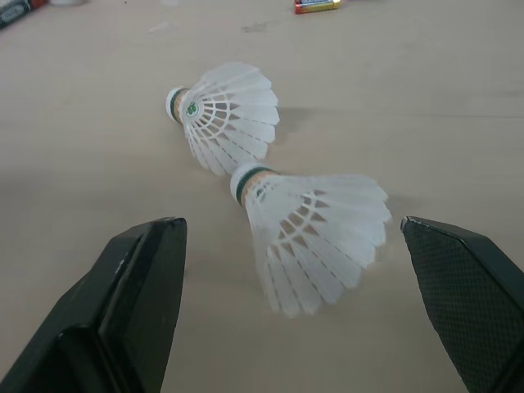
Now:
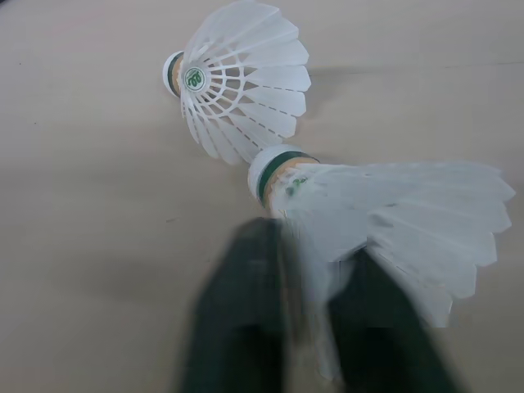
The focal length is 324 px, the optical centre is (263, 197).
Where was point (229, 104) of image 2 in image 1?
[217, 129]
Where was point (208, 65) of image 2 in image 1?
[202, 99]
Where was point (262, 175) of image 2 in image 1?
[239, 183]
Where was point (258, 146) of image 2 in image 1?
[237, 162]
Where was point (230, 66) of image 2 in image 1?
[219, 102]
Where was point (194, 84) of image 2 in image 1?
[190, 113]
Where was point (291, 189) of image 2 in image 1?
[259, 192]
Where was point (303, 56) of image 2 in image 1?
[274, 101]
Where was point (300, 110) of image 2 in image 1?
[270, 139]
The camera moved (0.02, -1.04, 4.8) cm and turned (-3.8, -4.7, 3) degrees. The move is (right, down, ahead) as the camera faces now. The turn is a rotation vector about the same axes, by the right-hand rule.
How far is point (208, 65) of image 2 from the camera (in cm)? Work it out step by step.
Match in image 1: (202, 99)
Lens distortion: small
Without the rotation = (202, 99) rotated by (3.8, 4.7, -3) degrees = (222, 79)
Shift in x = 222 - 208 = 14 px
Pixels from centre = 222 - 263 = -41 px
Depth = (focal length * move right - pixels from centre * move ahead) / shift = (324 * 0.02 - (-41) * 4.8) / 14 = (6.48 - (-196.8)) / 14 = 203.28 / 14 = 14.5 cm
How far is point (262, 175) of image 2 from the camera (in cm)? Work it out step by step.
Match in image 1: (239, 183)
Lens distortion: small
Without the rotation = (239, 183) rotated by (3.8, 4.7, -3) degrees = (264, 162)
Shift in y = 162 - 175 = -13 px
Pixels from centre = 162 - 197 = -35 px
Depth = (focal length * move down - pixels from centre * move ahead) / shift = (324 * (-1.04) - (-35) * 4.8) / (-13) = (-336.96 - (-168)) / (-13) = -168.96 / (-13) = 13.0 cm
